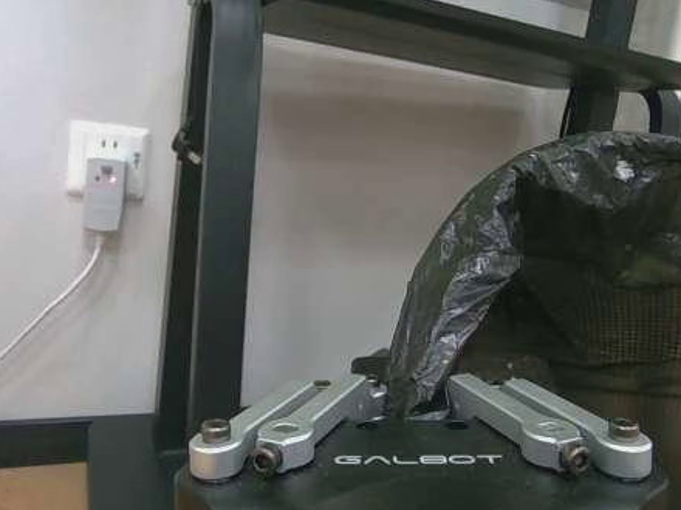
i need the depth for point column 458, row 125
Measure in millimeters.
About 868 millimeters from the camera.

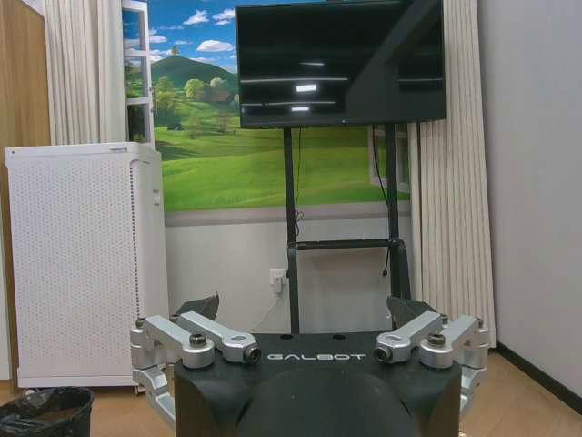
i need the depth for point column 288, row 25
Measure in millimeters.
About 1632 millimeters from the camera.

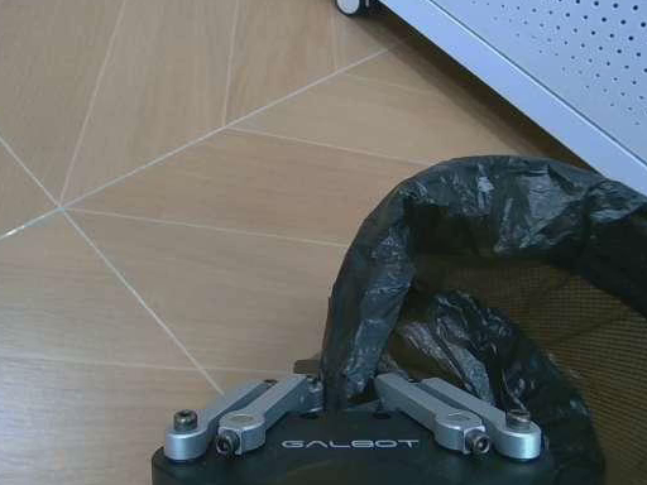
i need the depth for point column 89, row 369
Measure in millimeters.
About 384 millimeters from the camera.

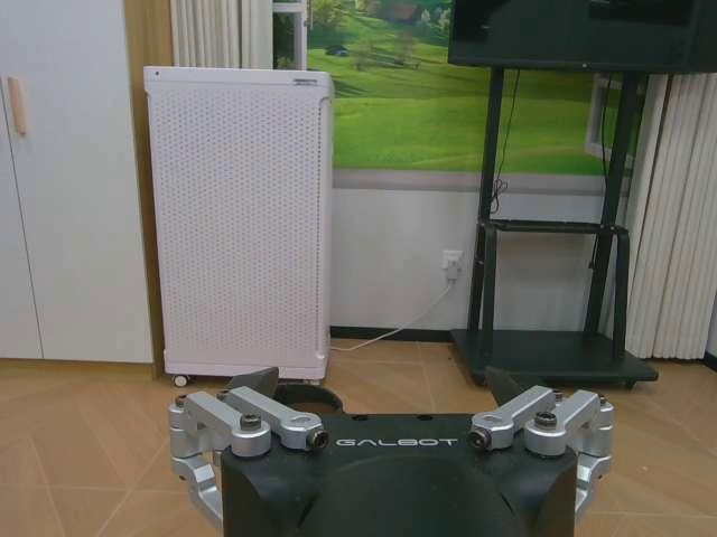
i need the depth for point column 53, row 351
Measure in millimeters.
About 1563 millimeters from the camera.

